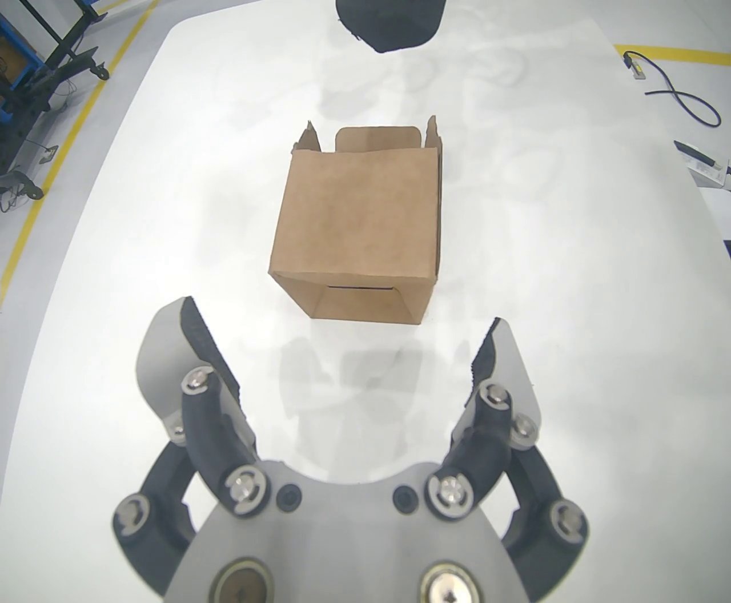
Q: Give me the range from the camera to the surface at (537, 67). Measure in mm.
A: 264 mm
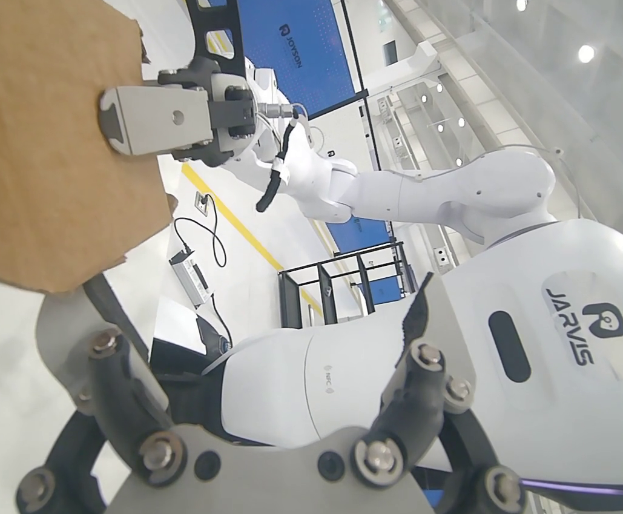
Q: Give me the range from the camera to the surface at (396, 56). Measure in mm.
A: 5298 mm
